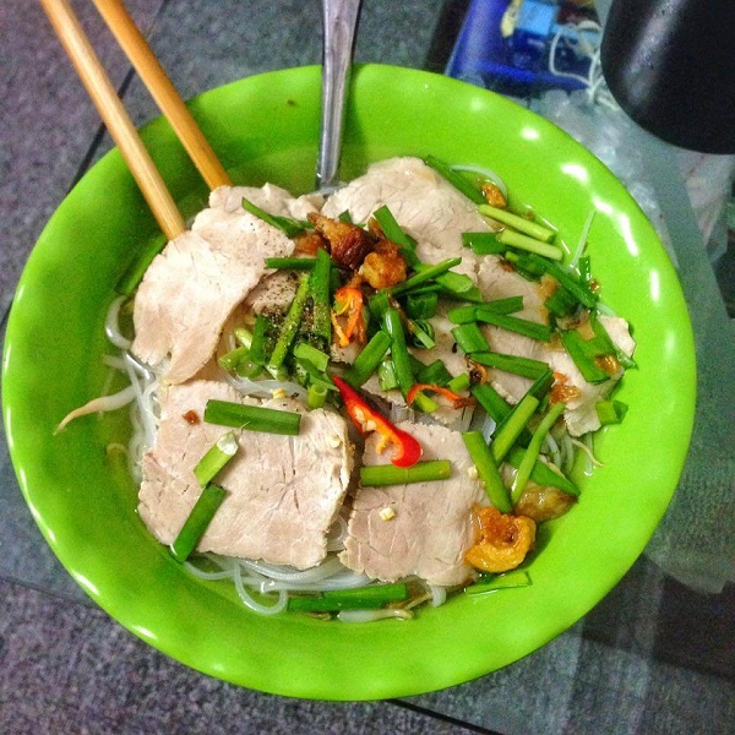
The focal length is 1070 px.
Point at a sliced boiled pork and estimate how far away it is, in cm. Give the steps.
Position in the image: (254, 478)
Edges: (146, 456), (342, 500)
Span in the image = sqrt((342 - 146)^2 + (500 - 456)^2) = 201 px
Actual span: about 5.8 cm
Distance from the camera = focal length * actual span / span in the image = 1070 * 5.8 / 201 = 30.9 cm
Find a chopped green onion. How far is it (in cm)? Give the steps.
Position in the image: (349, 598)
Edges: (288, 605), (407, 592)
Span in the image = sqrt((407 - 288)^2 + (605 - 592)^2) = 120 px
Actual span: about 3.5 cm
Distance from the camera = focal length * actual span / span in the image = 1070 * 3.5 / 120 = 31.2 cm
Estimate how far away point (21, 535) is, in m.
0.362
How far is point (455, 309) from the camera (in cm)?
32.7
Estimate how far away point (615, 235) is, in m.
0.331
